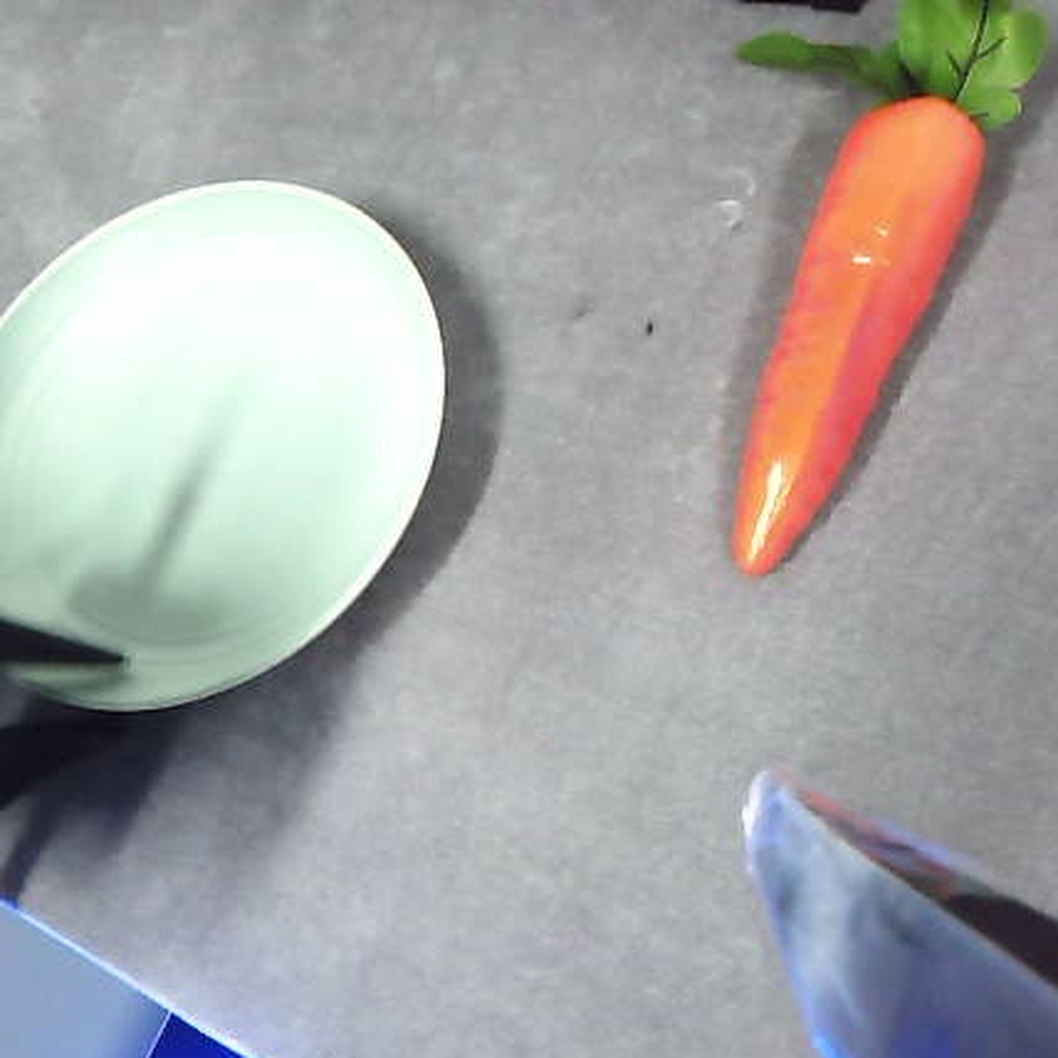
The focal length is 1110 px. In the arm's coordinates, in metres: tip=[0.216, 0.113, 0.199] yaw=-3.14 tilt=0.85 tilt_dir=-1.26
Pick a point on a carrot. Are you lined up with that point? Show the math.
Carrot: at (908, 171)
Where the gripper would land if it went straight down: (597, 973)
Error right in the picture ≈ 0.105 m
Error up in the picture ≈ 0.200 m
Picture right, in the arm's axes = (cos(yaw), sin(yaw)) = (cos(-3.14), sin(-3.14)) = (-1.000, -0.002)
Picture up, in the arm's axes = (-sin(yaw), cos(yaw)) = (0.002, -1.000)
Move = error right × picture right + error up × picture up = 0.105 × (-1.000, -0.002) + 0.200 × (0.002, -1.000) = (-0.105, -0.200) m
Target = tip + move = (0.216, 0.113) + (-0.105, -0.200) = (0.111, -0.087) m
Length of the move = √((-0.105)² + (-0.200)²) = 0.226 m
Lined up (within 0.02 m)? 0.226 ≥ 0.02, so no
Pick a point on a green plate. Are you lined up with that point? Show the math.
Green plate: at (189, 443)
Where the gripper would land if it went straight down: (597, 973)
Error right in the picture ≈ -0.135 m
Error up in the picture ≈ 0.186 m
Picture right, in the arm's axes = (cos(yaw), sin(yaw)) = (cos(-3.14), sin(-3.14)) = (-1.000, -0.002)
Picture up, in the arm's axes = (-sin(yaw), cos(yaw)) = (0.002, -1.000)
Move = error right × picture right + error up × picture up = -0.135 × (-1.000, -0.002) + 0.186 × (0.002, -1.000) = (0.135, -0.186) m
Target = tip + move = (0.216, 0.113) + (0.135, -0.186) = (0.351, -0.073) m
Length of the move = √(0.135² + (-0.186)²) = 0.230 m
Lined up (within 0.02 m)? 0.230 ≥ 0.02, so no
